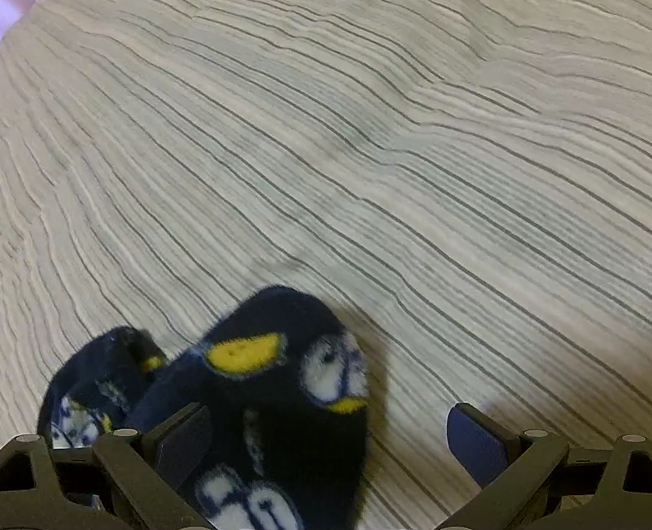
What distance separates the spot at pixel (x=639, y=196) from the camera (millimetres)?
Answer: Maybe 167 millimetres.
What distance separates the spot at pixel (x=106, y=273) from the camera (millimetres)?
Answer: Maybe 290 millimetres.
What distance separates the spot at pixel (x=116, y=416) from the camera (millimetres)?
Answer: Maybe 222 millimetres.
